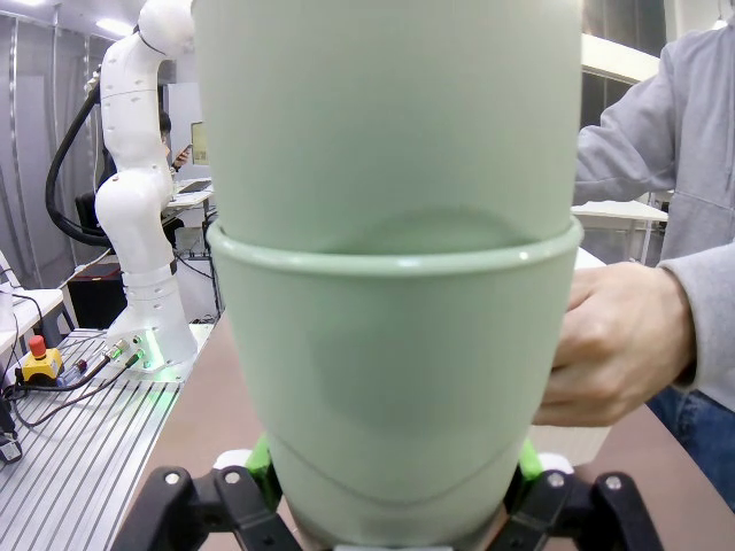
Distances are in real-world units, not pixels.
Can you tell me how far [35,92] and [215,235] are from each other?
15.045 feet

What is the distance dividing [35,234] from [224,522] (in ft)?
14.679

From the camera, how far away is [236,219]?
0.207ft

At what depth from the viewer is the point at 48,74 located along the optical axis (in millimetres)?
2899

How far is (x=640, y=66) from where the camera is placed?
184.06 inches

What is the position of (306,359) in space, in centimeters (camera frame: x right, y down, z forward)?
(-0.9, 1.2, 6.5)

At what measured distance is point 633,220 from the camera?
1795mm

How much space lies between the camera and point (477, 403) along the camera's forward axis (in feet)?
0.218

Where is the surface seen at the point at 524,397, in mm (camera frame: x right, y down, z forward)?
(30, 21, 73)

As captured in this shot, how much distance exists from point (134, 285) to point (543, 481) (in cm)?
80.7

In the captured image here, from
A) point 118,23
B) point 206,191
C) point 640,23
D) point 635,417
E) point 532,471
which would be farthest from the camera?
point 640,23

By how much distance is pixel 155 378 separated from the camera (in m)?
0.734

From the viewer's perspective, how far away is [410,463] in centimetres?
7.1

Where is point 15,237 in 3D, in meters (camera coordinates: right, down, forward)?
(-3.244, -0.466, 2.821)

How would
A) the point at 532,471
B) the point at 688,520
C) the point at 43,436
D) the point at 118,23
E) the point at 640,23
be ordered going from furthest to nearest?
the point at 640,23 → the point at 118,23 → the point at 43,436 → the point at 688,520 → the point at 532,471

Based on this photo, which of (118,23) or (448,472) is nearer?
(448,472)

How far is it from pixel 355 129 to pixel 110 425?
763 millimetres

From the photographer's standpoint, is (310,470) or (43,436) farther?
(43,436)

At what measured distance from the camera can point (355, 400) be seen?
0.065 meters

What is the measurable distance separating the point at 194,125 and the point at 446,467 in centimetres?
367.1

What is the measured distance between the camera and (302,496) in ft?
0.282

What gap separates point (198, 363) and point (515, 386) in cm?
56.8

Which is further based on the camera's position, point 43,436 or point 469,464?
point 43,436
